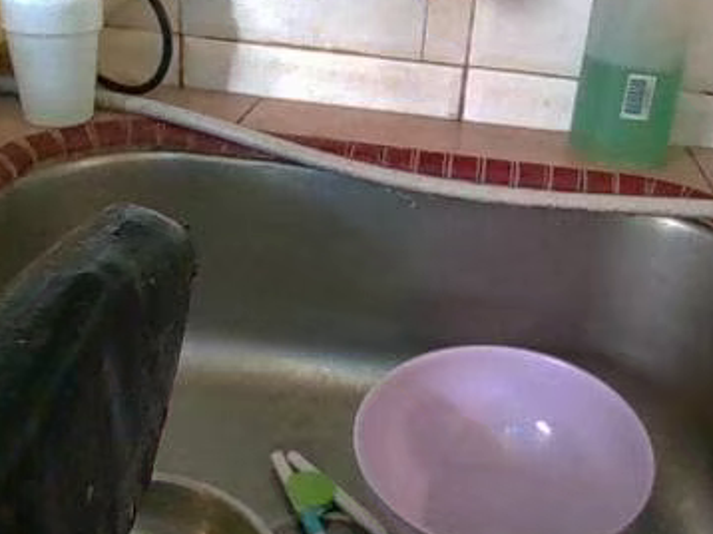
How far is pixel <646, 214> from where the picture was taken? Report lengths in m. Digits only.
0.428

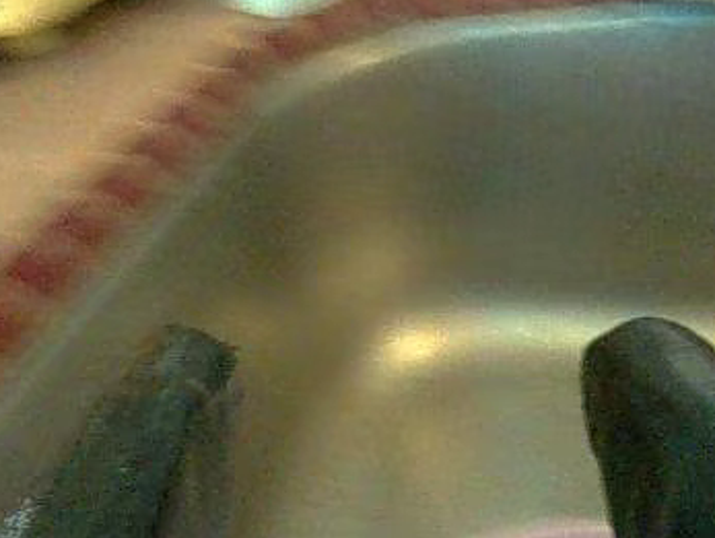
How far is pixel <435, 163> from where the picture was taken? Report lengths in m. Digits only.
0.308

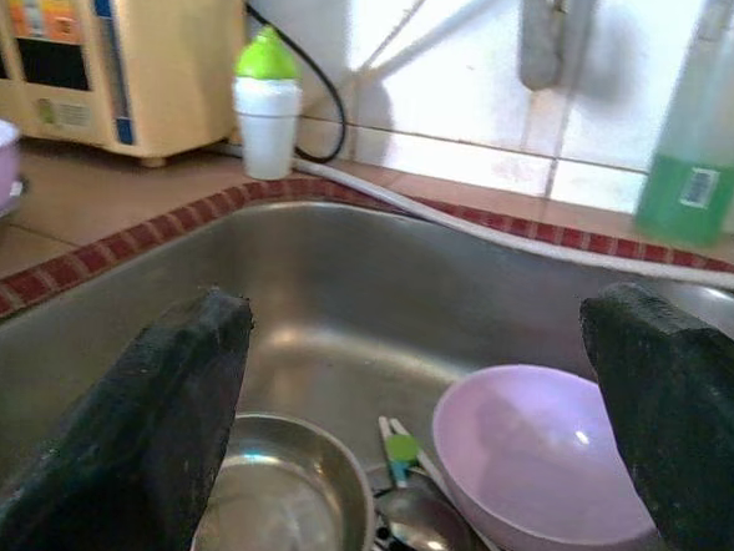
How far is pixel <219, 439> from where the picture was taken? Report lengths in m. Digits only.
0.084

